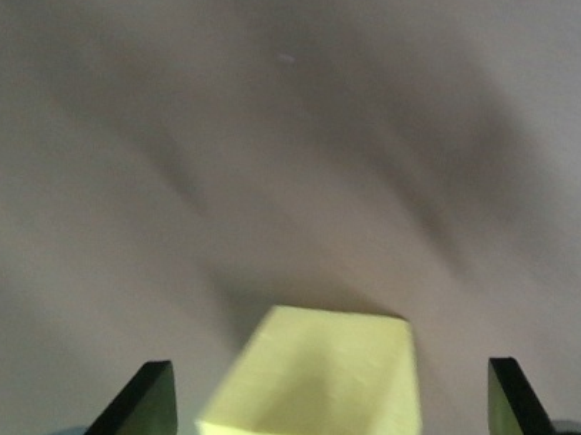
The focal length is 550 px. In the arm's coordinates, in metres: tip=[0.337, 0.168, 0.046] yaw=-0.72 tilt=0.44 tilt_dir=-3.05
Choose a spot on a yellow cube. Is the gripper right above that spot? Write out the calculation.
Yellow cube: at (323, 421)
Going straight down, the gripper lands at: (379, 272)
Gap right in the picture: about -0.002 m
Gap up in the picture: about -0.019 m
Picture right, in the arm's axes = (cos(yaw), sin(yaw)) = (cos(-0.72), sin(-0.72)) = (0.752, -0.659)
Picture up, in the arm's axes = (-sin(yaw), cos(yaw)) = (0.659, 0.752)
Move = gap right * picture right + gap up * picture up = -0.002 * (0.752, -0.659) + (-0.019) * (0.659, 0.752) = (-0.014, -0.013) m
New position = tip + move = (0.337, 0.168) + (-0.014, -0.013) = (0.323, 0.155) m
Distance to move = sqrt((-0.014)^2 + (-0.013)^2) = 0.019 m
Lined up (within 0.02 m)? 0.019 < 0.02, so yes
